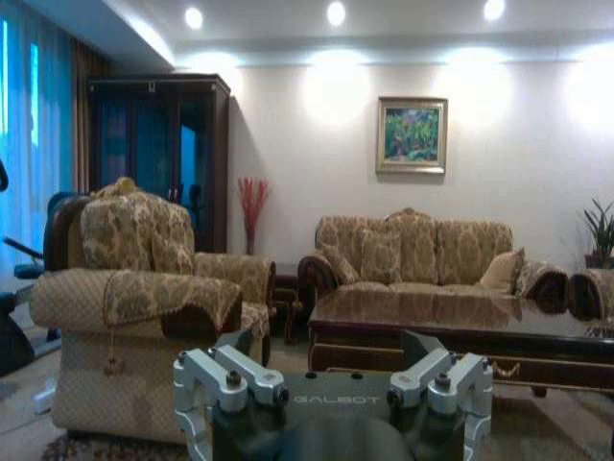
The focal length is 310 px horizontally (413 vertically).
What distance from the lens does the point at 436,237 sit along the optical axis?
10.896 ft

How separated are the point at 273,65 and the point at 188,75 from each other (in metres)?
0.994

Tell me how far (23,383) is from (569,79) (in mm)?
5384

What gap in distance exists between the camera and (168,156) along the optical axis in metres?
3.495

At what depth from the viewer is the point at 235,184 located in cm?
380.4

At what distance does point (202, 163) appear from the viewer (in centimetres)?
350.6

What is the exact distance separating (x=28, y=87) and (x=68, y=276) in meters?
2.579

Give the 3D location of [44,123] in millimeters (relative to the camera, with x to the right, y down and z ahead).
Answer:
(-2821, -856, 3210)

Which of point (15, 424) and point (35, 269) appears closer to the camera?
point (15, 424)

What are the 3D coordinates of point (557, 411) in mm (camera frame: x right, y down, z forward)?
(1613, 886, 2028)

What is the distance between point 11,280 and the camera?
9.085 feet

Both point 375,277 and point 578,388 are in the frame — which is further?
point 375,277

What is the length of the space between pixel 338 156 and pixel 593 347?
8.742 feet

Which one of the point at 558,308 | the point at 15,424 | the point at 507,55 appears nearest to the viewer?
the point at 15,424

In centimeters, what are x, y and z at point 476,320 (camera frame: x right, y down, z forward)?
(92.6, 37.3, 175.0)

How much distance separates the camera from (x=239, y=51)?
3.797m

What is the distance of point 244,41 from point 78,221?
9.060 feet

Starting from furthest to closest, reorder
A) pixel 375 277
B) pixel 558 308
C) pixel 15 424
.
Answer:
pixel 375 277 > pixel 558 308 > pixel 15 424

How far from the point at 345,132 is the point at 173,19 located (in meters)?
2.155

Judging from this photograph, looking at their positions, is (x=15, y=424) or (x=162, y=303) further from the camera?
(x=15, y=424)

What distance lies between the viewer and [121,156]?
355.5 cm

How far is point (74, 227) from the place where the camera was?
5.284ft

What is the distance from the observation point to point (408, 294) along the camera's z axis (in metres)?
2.363
